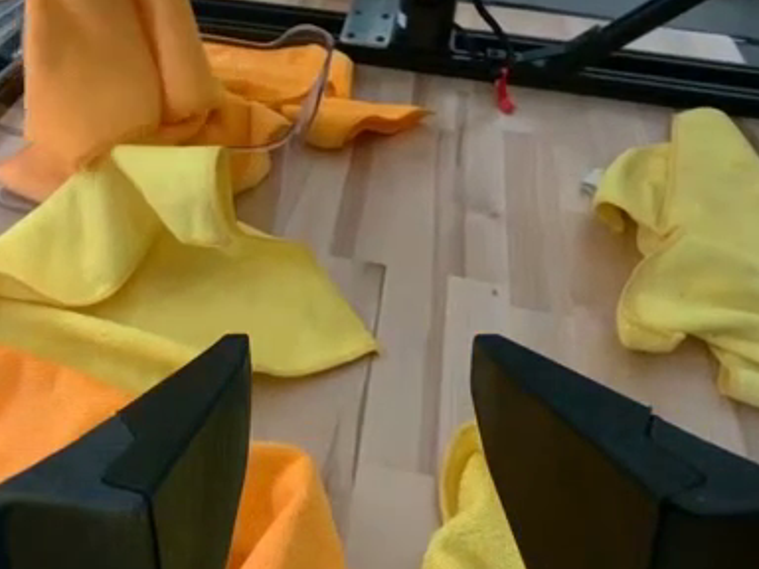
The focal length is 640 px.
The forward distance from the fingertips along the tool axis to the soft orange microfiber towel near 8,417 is 19.8 cm.
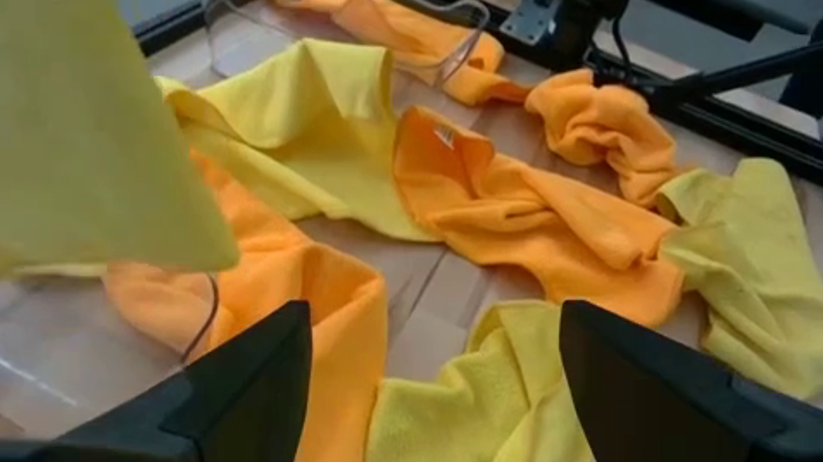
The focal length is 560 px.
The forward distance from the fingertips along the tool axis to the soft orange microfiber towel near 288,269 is 23.3 cm.
